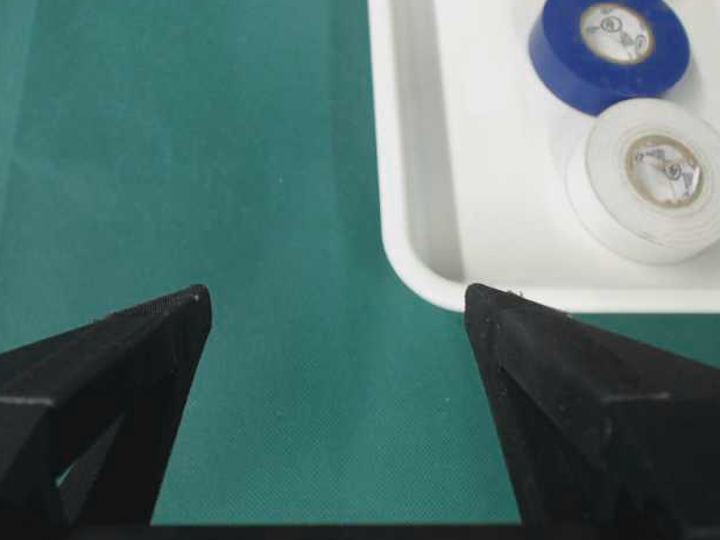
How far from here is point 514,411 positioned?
0.129m

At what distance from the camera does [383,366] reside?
0.979 ft

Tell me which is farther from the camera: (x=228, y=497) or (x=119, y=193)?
(x=119, y=193)

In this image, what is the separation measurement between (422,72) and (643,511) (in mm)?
304

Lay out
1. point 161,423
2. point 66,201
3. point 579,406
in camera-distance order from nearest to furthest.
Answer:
point 579,406 < point 161,423 < point 66,201

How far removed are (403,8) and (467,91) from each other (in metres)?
0.053

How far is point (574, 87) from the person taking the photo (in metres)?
0.356

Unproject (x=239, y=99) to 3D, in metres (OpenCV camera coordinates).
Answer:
(-0.054, -0.076, 0.338)

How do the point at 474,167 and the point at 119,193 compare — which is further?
the point at 474,167

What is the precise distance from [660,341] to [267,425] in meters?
0.167

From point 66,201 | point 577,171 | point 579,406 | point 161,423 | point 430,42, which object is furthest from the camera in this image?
point 430,42

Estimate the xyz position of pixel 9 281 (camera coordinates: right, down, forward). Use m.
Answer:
(-0.135, 0.004, 0.290)

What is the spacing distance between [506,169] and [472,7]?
0.309 feet

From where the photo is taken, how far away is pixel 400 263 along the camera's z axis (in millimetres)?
277

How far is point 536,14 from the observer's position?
387 millimetres

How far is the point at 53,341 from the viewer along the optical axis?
4.41 inches

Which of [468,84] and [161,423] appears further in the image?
[468,84]

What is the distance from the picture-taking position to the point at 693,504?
0.078 meters

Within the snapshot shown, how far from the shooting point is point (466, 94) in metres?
0.360

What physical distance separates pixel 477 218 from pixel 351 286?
0.067 metres

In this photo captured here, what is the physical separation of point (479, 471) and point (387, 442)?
37mm

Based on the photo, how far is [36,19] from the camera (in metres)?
0.340

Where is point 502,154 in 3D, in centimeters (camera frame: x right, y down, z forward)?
(6.6, -5.3, 34.9)
